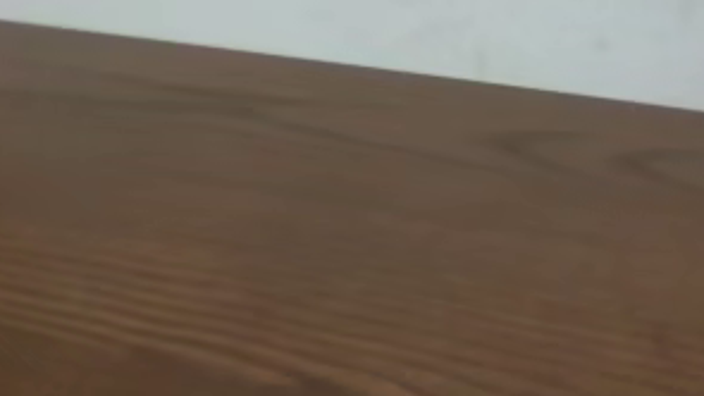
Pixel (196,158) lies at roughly 20 in from the camera.
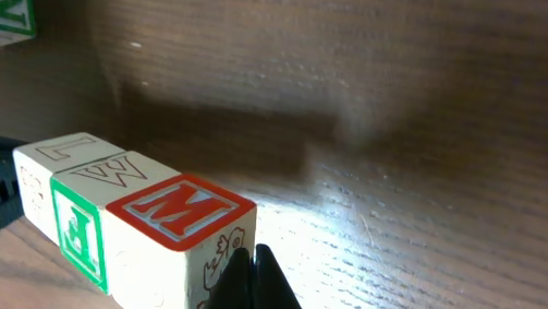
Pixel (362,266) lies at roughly 5 in from the camera.
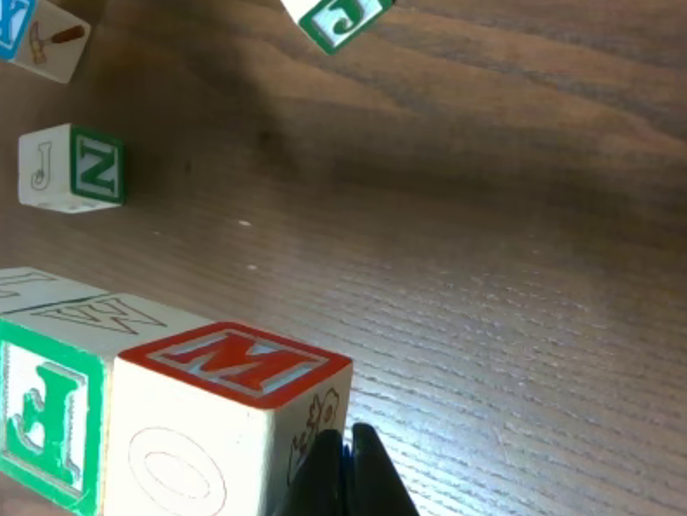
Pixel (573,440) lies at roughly 7 in from the camera.
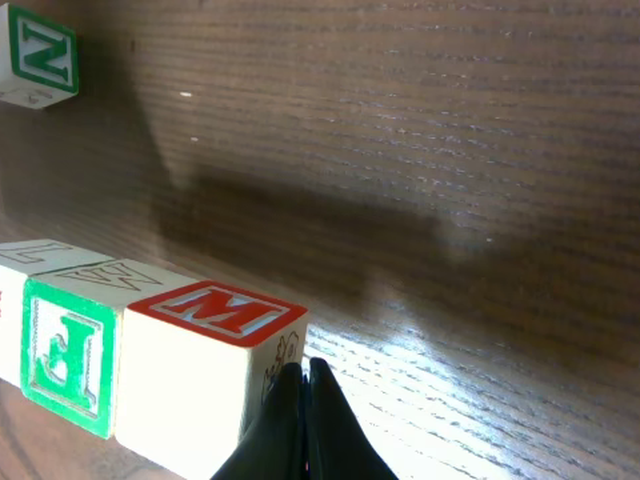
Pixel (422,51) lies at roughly 5 in from the camera.
